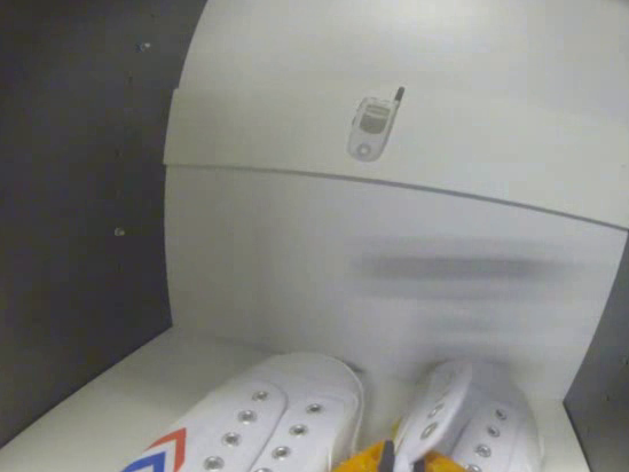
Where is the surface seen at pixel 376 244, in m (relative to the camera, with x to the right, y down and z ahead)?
(0.040, 0.006, 0.243)

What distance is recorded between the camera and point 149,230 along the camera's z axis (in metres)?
0.285

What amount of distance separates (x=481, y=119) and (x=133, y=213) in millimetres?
252

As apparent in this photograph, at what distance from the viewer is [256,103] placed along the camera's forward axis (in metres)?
0.253

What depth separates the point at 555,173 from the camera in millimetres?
195

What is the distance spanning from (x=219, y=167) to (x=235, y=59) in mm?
98

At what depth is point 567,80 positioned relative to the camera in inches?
7.14

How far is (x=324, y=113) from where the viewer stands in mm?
238

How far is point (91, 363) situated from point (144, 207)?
138 millimetres

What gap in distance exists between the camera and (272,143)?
0.254m

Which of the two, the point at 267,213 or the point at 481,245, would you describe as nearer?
the point at 481,245

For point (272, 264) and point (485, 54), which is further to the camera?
point (272, 264)

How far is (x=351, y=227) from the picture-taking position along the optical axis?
246 mm

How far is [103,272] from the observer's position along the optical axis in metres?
0.244

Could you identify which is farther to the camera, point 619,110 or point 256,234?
point 256,234

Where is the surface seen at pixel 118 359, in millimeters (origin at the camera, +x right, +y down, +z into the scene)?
(-161, 98, 253)

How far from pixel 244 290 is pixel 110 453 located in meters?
0.170

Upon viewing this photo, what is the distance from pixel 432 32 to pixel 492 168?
0.115 m

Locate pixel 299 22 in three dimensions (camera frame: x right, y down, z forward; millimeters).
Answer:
(-23, -180, 234)

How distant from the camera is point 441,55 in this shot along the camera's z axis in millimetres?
207

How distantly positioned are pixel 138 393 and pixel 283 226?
167 millimetres
